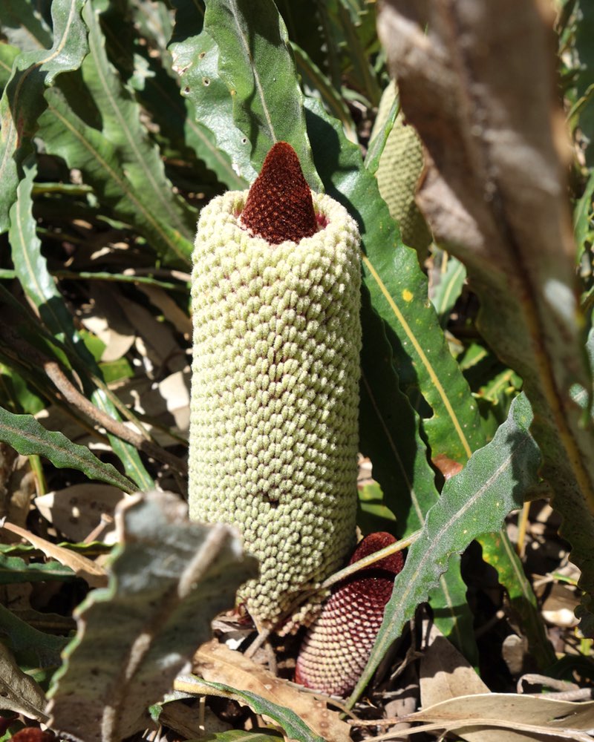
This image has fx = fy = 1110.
width of the dry brown leaf at <79, 508> - 1 in
the reddish brown flower cone at <350, 623> major axis length - 2 in
the reddish brown flower cone at <350, 623> distance from viewpoint - 15 in
